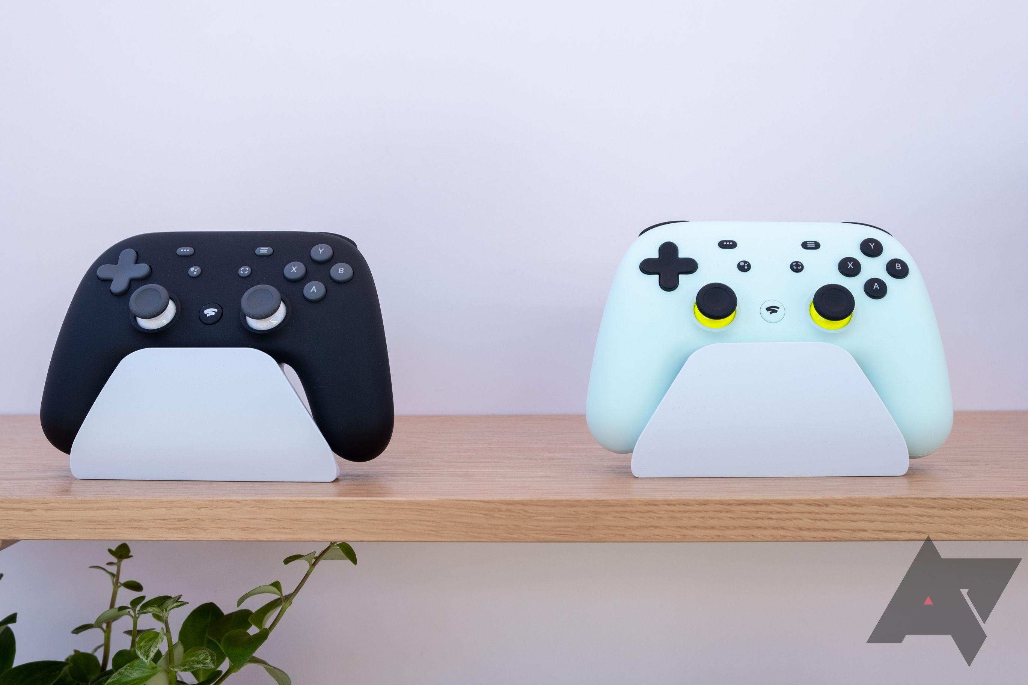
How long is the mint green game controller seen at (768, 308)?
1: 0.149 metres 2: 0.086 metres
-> 1
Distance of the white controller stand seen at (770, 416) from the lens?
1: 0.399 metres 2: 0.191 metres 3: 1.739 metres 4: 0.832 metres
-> 1
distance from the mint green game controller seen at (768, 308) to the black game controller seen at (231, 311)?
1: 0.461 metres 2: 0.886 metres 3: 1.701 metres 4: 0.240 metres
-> 4
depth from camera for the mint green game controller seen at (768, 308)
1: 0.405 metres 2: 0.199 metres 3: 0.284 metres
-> 1
